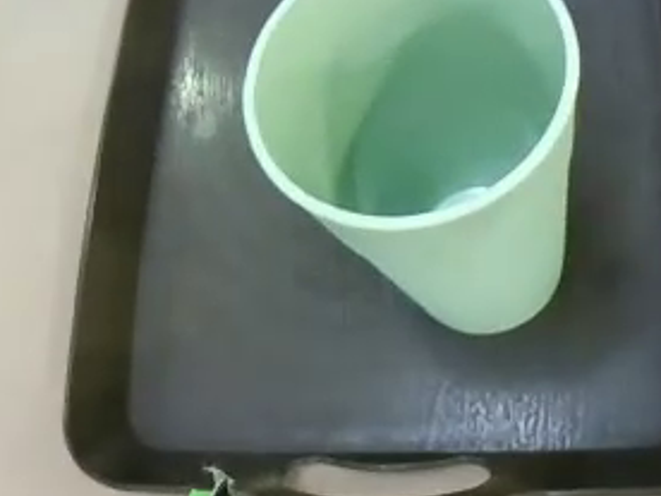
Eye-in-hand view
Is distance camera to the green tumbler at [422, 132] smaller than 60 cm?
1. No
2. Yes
2
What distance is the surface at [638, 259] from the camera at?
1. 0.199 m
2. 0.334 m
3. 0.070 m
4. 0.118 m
2
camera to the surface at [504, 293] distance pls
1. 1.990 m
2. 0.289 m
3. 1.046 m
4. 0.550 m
2
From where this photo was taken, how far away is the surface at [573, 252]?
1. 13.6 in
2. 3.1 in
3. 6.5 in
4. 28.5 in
1
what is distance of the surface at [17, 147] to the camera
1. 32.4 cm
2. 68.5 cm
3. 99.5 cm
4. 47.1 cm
4
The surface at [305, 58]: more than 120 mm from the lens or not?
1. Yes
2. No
1
